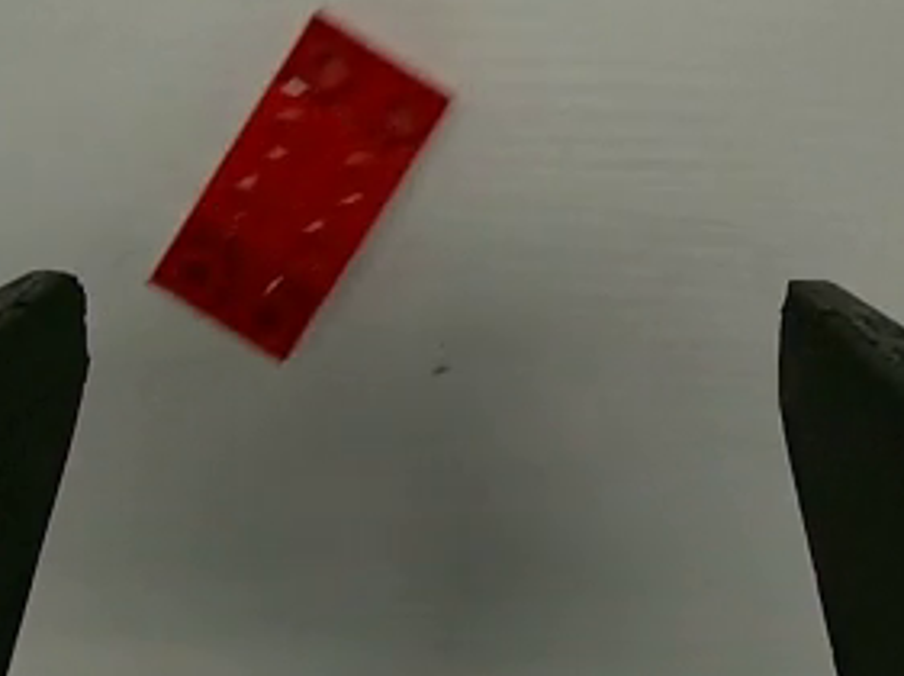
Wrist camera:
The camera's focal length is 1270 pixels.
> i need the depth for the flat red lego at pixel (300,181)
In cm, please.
24.5 centimeters
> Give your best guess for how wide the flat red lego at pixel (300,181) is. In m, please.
0.031 meters
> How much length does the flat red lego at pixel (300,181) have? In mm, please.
63 millimeters
